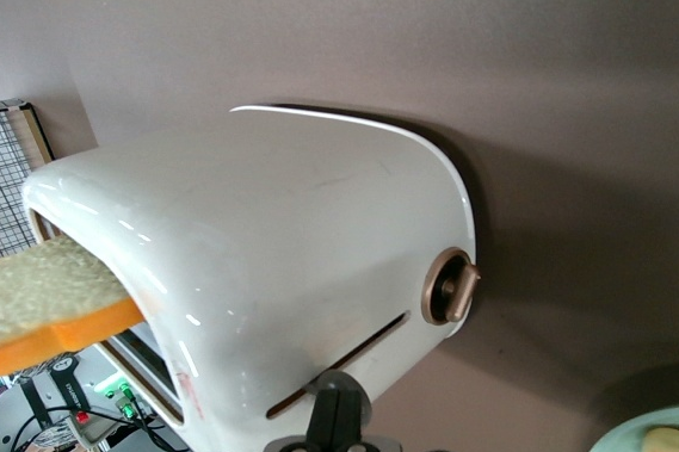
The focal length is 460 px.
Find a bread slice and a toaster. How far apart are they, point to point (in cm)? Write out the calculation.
Bread slice: at (55, 301), depth ~ 19.2 cm
Toaster: at (286, 246), depth ~ 16.7 cm
Gap in the image plane ~ 10.5 cm
Depth gap = 19.2 - 16.7 = 2.5 cm
Total distance = sqrt(gap in the image plane**2 + depth gap**2) = sqrt(10.5**2 + 2.5**2) = 10.8 cm
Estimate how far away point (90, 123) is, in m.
0.607
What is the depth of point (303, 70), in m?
0.295
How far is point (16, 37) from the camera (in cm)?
68.4
